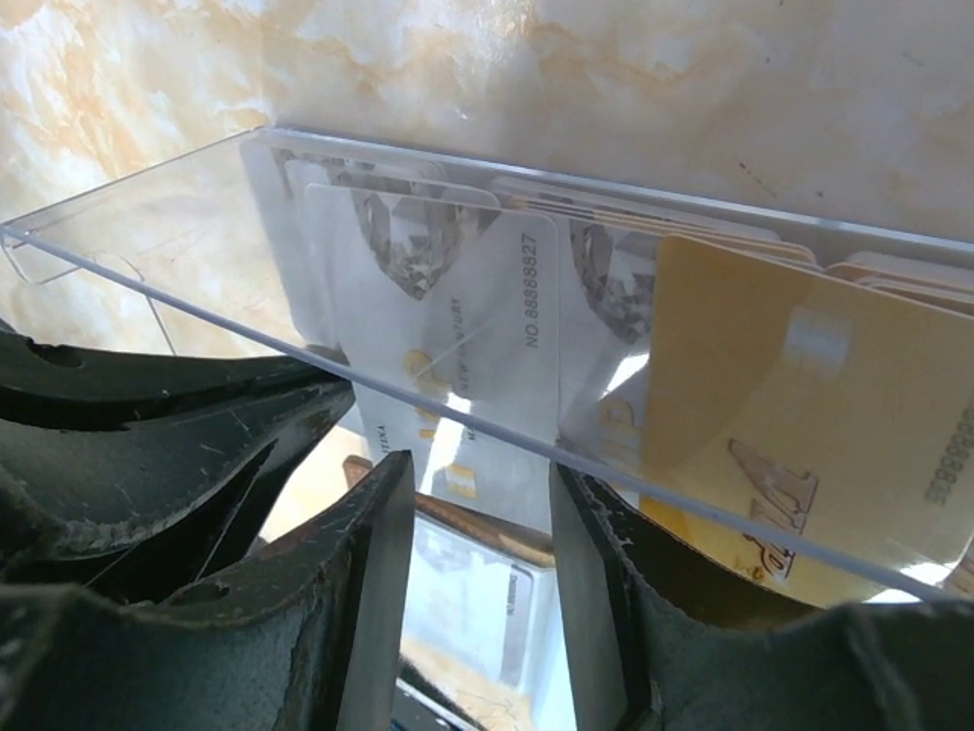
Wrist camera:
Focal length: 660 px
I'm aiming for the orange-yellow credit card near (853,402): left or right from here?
I'm going with right.
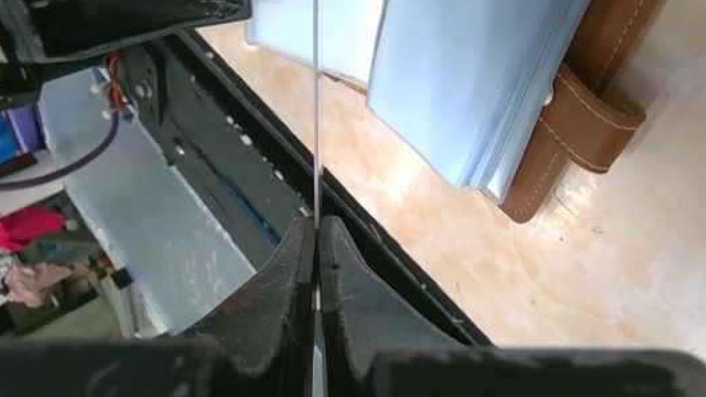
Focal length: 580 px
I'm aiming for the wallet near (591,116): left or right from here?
I'm going with right.
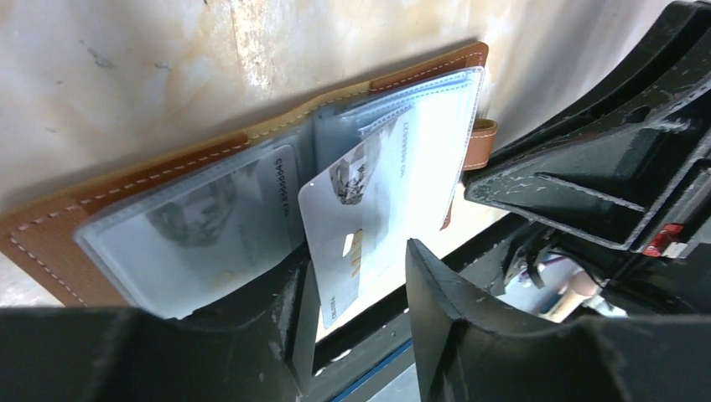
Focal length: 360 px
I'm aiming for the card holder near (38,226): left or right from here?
I'm going with left.
